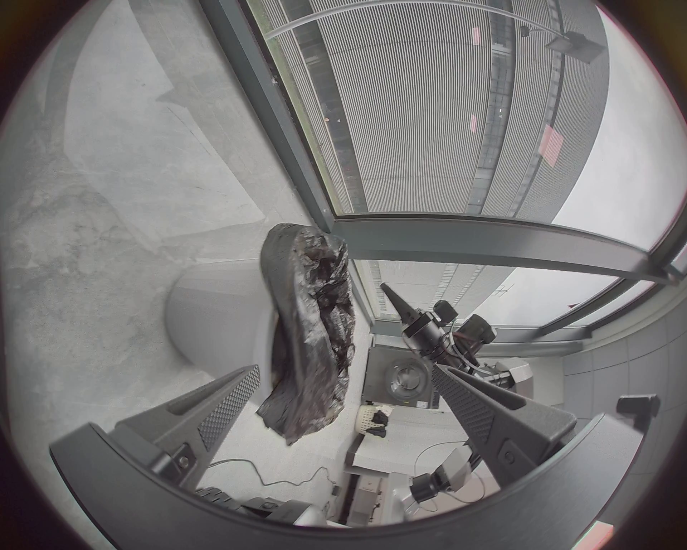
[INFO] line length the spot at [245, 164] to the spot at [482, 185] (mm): 650
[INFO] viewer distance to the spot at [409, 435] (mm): 1735
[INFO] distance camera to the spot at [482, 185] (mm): 449
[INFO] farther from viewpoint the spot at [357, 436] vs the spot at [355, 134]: spot at [357, 436]
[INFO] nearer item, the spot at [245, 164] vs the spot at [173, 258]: spot at [173, 258]
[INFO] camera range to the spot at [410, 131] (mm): 380
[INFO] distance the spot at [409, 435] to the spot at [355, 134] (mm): 2748
